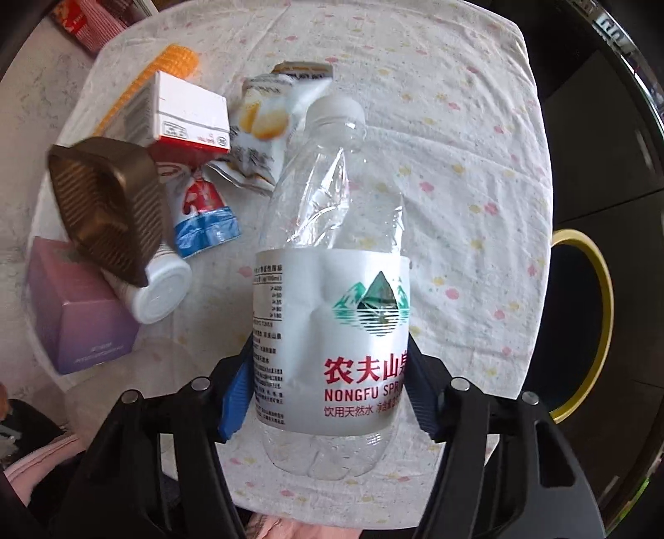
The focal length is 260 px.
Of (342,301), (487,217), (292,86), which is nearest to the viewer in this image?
(342,301)

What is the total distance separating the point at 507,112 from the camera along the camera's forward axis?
0.416 feet

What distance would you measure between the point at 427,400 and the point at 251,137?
133mm

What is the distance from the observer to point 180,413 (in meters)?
0.056

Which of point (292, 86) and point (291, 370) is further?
point (292, 86)

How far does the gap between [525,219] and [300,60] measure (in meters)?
0.186

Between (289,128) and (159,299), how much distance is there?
3.91 inches

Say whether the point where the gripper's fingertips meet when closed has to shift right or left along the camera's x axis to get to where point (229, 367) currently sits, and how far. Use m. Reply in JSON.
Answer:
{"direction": "left", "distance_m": 0.038}

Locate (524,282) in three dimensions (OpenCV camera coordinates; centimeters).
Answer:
(11.9, 0.7, 12.1)

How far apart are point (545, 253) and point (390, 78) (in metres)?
0.154

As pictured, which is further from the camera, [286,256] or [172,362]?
[172,362]

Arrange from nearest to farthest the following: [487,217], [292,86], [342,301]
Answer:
[342,301], [292,86], [487,217]

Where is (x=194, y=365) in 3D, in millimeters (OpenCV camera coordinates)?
(-78, 55, 125)

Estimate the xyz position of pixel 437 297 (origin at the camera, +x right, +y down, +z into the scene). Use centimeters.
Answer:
(5.6, 1.3, 12.3)

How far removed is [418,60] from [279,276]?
18.3 cm

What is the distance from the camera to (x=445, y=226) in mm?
125

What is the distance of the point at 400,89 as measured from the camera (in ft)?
0.425

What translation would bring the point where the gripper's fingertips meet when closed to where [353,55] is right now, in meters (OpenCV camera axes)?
(0.016, -0.191, 0.003)

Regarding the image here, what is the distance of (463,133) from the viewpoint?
127 millimetres

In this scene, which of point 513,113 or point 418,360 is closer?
point 418,360

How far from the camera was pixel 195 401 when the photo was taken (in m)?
0.063

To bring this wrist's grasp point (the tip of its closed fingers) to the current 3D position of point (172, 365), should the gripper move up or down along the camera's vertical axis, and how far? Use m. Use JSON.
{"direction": "down", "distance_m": 0.021}

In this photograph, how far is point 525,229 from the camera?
123 millimetres

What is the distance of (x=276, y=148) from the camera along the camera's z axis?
0.107m

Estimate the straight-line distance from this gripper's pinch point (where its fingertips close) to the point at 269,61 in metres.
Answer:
0.194

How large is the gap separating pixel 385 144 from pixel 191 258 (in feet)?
0.415

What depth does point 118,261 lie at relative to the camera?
71 mm
